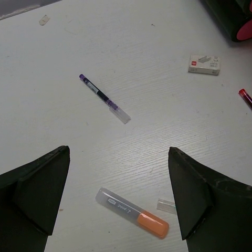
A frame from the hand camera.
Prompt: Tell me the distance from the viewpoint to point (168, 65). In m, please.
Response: 0.41 metres

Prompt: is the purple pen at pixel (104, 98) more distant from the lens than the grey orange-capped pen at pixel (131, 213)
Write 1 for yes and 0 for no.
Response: 1

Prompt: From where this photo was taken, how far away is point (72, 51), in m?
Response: 0.45 metres

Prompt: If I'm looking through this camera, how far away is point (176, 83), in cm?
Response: 39 centimetres

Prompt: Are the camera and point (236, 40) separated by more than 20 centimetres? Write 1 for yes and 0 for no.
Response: 1

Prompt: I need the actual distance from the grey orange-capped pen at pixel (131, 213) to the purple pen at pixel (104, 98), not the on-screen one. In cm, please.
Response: 21 centimetres

